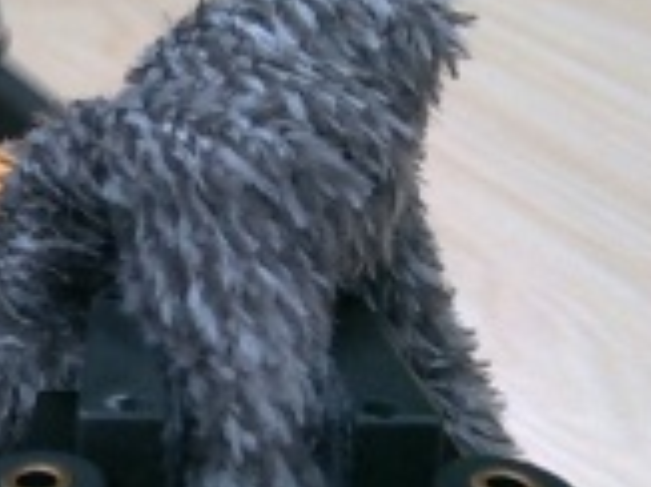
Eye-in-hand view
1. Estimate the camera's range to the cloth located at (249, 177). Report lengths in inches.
3in
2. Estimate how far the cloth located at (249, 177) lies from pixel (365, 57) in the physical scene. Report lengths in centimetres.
2cm
